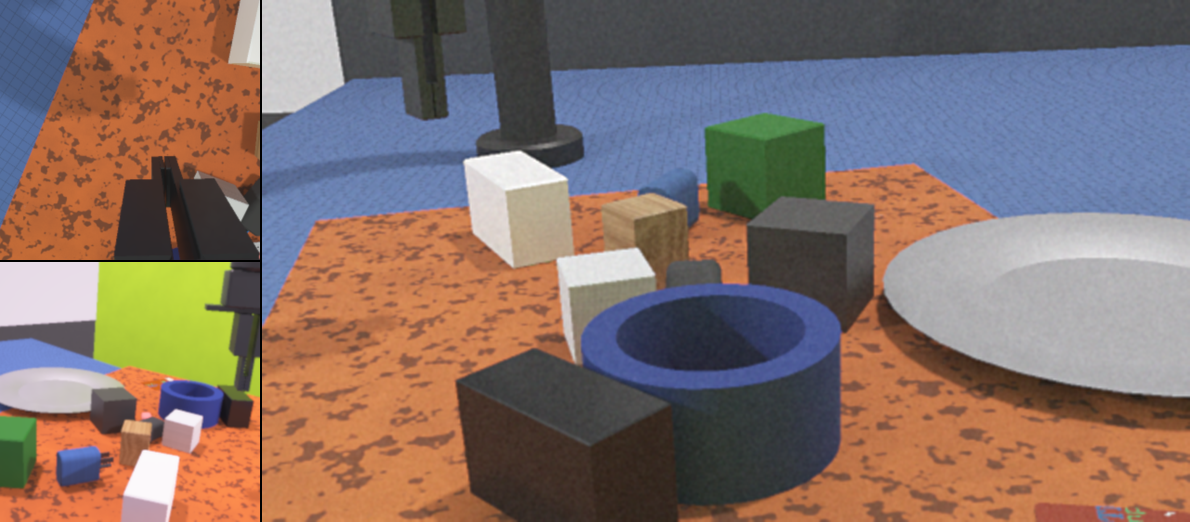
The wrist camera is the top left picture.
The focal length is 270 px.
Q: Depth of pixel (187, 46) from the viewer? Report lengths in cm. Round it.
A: 24 centimetres.
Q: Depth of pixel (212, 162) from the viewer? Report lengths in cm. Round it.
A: 26 centimetres.
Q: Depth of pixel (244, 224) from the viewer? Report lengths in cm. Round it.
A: 25 centimetres.
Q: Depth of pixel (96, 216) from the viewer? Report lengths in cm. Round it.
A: 29 centimetres.
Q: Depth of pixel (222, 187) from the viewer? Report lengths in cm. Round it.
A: 24 centimetres.
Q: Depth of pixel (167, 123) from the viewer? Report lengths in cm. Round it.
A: 26 centimetres.
